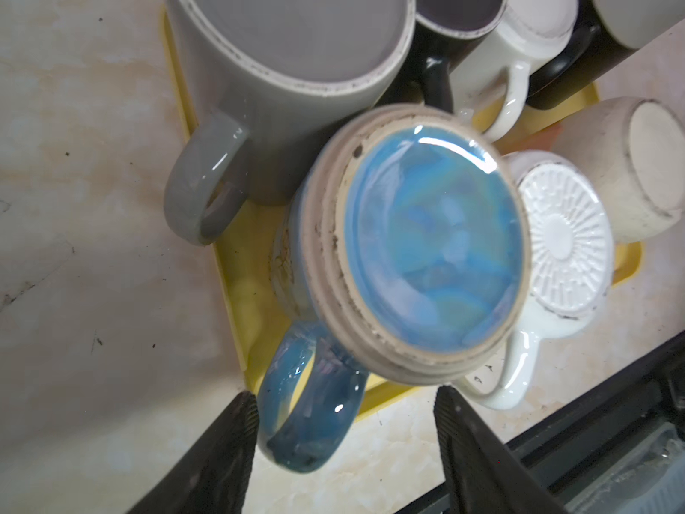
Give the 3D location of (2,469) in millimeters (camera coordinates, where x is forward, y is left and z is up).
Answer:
(140, 158, -92)

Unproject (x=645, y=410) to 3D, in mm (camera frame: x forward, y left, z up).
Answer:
(284, -296, -140)

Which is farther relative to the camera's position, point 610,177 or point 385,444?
point 385,444

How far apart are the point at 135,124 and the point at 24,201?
0.215 feet

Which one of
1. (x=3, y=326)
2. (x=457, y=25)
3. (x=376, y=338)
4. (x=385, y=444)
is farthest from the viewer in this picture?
(x=385, y=444)

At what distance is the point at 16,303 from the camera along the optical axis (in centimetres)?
14.5

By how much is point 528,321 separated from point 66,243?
0.774 ft

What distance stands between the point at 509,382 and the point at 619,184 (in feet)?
0.397

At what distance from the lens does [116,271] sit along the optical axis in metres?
0.158

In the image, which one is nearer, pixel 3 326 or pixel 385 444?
pixel 3 326

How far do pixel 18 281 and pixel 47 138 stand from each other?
0.071 metres

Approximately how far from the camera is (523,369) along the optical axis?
0.140 meters

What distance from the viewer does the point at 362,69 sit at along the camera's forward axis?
0.277 ft

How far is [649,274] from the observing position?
0.308 meters

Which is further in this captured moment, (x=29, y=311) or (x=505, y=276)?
(x=29, y=311)

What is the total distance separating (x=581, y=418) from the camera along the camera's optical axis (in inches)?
10.18

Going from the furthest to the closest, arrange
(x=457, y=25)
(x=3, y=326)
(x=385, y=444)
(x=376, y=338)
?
(x=385, y=444) → (x=3, y=326) → (x=457, y=25) → (x=376, y=338)

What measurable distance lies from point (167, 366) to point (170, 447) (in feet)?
0.131

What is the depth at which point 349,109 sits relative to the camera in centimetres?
8.8

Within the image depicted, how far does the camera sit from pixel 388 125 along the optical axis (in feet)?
0.274

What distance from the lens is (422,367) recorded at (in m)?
0.082

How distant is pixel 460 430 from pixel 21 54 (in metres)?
0.259

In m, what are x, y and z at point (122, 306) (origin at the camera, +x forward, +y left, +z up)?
(0.158, 0.119, -0.025)
